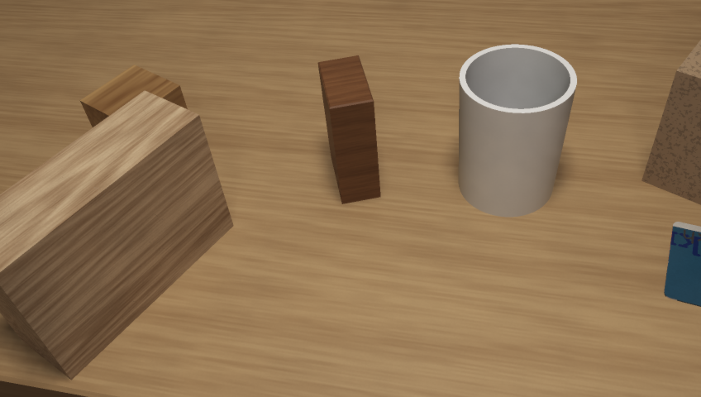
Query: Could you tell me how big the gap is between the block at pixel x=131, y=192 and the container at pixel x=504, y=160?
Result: 13.4 cm
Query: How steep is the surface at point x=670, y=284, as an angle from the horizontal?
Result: 0°
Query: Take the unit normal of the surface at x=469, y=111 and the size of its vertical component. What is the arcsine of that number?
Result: 1°
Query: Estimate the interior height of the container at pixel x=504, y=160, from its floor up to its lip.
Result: 7.5 cm
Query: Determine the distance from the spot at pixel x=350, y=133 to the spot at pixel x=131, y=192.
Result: 11.8 cm
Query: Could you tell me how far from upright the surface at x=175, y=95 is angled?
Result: 1°
